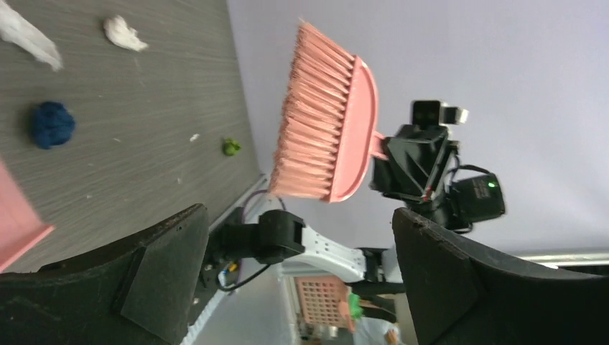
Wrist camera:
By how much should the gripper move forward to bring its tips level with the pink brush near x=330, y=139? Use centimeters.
7.7 cm
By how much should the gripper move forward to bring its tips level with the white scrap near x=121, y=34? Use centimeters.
26.7 cm
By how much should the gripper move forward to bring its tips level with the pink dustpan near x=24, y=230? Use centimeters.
3.8 cm
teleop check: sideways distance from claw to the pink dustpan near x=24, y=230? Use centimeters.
21.7 cm to the left
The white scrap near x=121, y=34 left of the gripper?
Yes
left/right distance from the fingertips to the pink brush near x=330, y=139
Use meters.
0.021 m to the right
